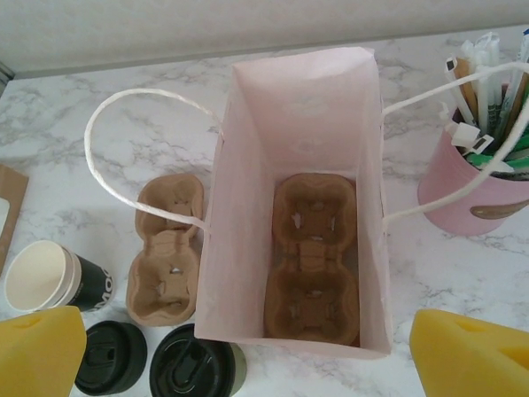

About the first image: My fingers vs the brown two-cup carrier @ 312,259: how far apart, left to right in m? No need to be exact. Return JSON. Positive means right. {"right_m": 0.08}
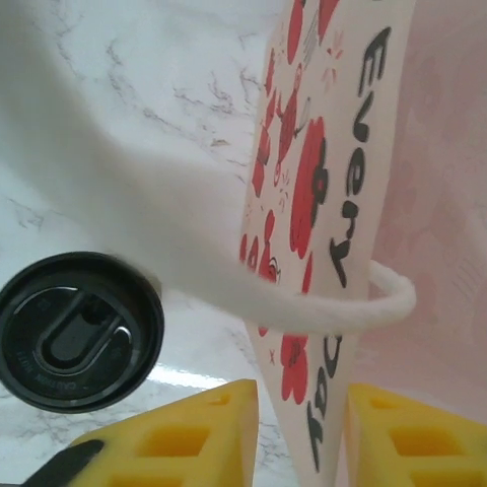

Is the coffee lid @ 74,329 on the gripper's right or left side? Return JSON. {"value": "left"}
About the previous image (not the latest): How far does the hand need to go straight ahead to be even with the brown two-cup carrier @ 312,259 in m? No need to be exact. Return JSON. {"value_m": 0.28}
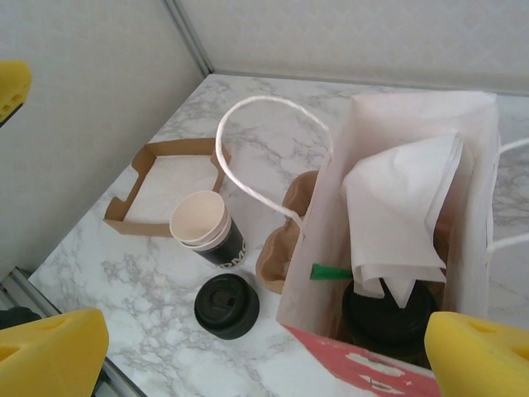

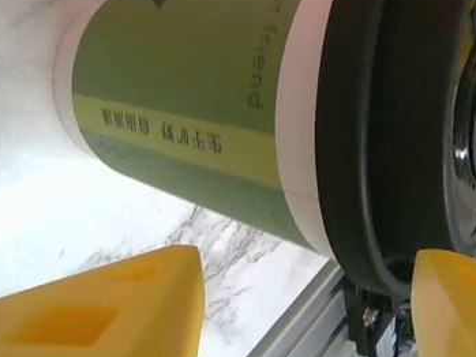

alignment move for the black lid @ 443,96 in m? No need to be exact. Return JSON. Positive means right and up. {"right_m": 0.02, "up_m": 0.03}
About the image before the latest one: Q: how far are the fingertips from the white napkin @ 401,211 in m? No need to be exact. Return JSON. {"value_m": 0.24}
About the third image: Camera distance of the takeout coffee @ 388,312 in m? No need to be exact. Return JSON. {"value_m": 0.30}
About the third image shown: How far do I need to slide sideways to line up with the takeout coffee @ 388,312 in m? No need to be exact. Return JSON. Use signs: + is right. {"right_m": 0.11}
